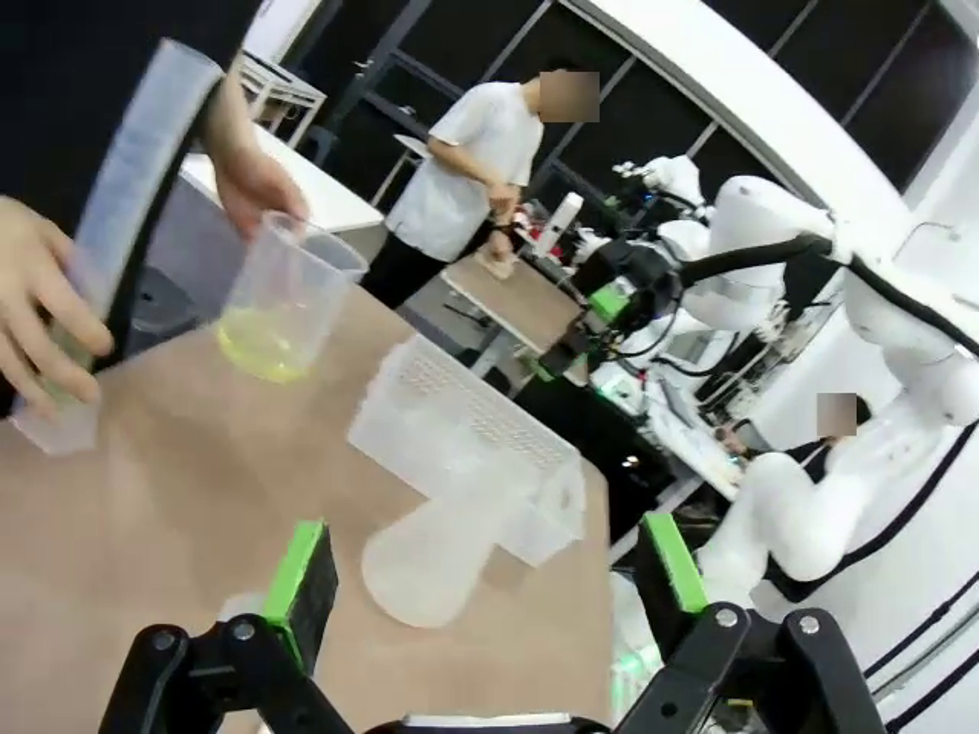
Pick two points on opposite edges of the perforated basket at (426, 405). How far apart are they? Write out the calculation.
True size ≈ 28.6 cm
Edge pixels: (373, 380), (582, 529)
Apparent size = √((582 - 373)² + (529 - 380)²) = 257 px
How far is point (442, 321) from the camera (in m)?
3.623
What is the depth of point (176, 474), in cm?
39.5
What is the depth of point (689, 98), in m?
3.726
